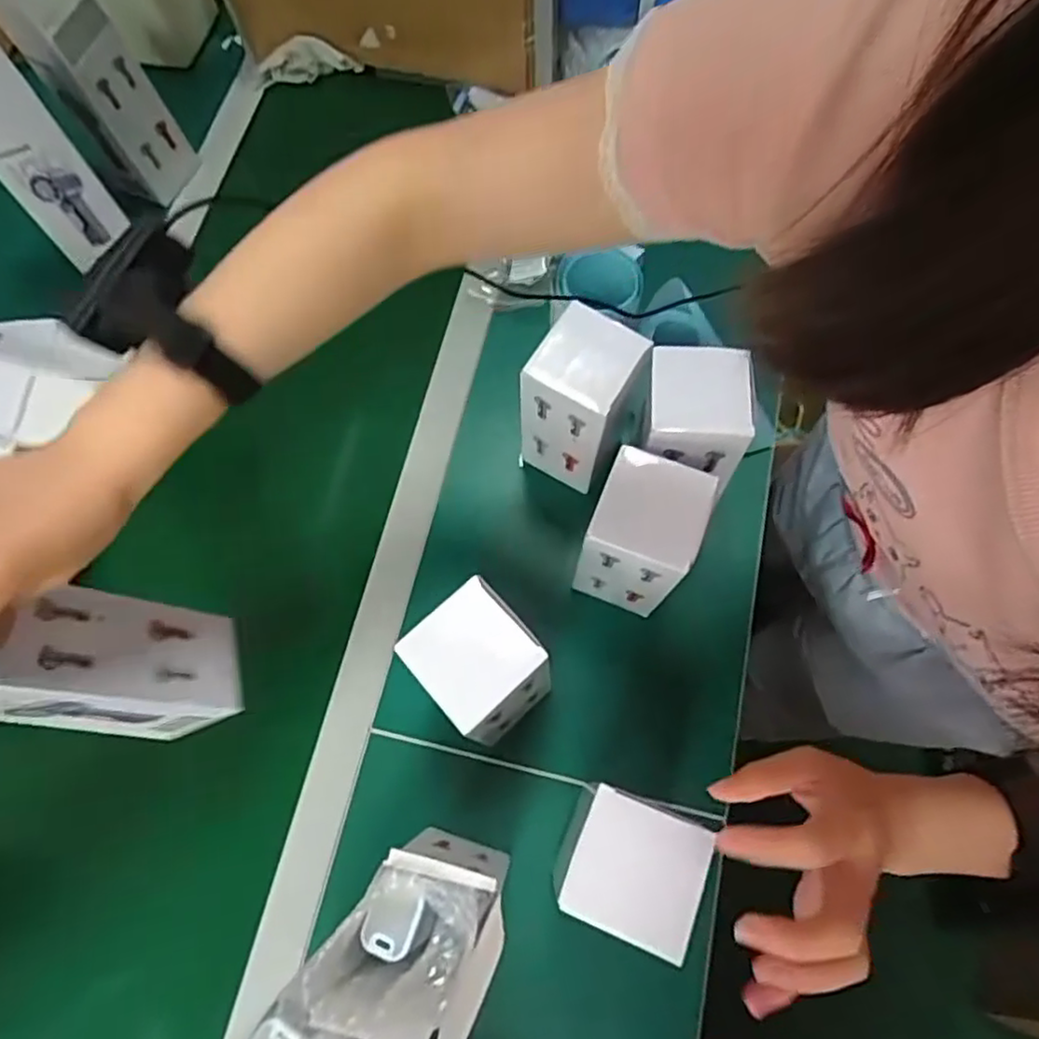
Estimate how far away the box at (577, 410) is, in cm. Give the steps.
Endpoints: (612, 318), (537, 470)
Actual span ≈ 13.9 cm
Span in the image = √((612 − 537)² + (470 − 318)²) = 169 px
Focal length ≈ 670 px
Depth = focal length × actual span ÷ span in the image = 670 × 13.9 ÷ 169 = 55.1 cm
